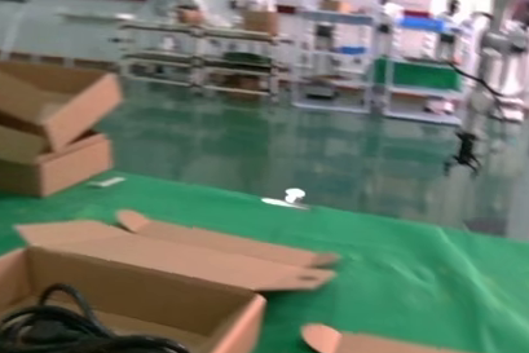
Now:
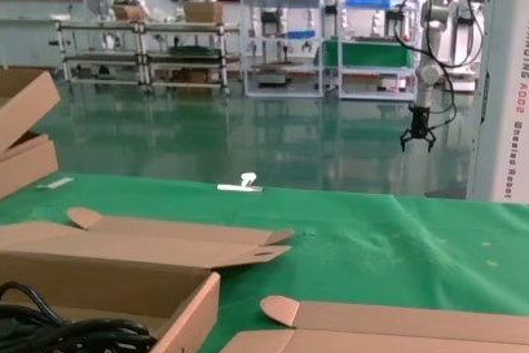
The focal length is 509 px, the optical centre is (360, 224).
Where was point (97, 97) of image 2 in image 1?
[150, 95]
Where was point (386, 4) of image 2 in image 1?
[439, 27]
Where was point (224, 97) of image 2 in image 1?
[271, 105]
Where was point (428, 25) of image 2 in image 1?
[482, 52]
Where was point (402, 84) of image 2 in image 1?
[448, 107]
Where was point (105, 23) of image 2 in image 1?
[166, 25]
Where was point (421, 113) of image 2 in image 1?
[467, 139]
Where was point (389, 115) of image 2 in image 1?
[433, 137]
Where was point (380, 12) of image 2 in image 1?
[433, 34]
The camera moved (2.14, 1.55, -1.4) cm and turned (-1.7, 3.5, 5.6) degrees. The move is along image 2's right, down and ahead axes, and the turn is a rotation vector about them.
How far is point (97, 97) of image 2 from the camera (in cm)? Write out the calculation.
In image 1: (150, 95)
Lens distortion: small
With the camera's turn undone = (150, 95) rotated by (1.7, -3.5, -5.6) degrees = (98, 98)
Disparity in x = 98 − 97 = 1 px, too small to triangulate
Depth ≈ 482.4 cm
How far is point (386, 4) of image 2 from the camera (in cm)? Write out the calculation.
In image 1: (439, 27)
Lens distortion: small
With the camera's turn undone = (439, 27) rotated by (1.7, -3.5, -5.6) degrees = (388, 5)
Disparity in x = 388 − 386 = 2 px, too small to triangulate
Depth ≈ 447.4 cm
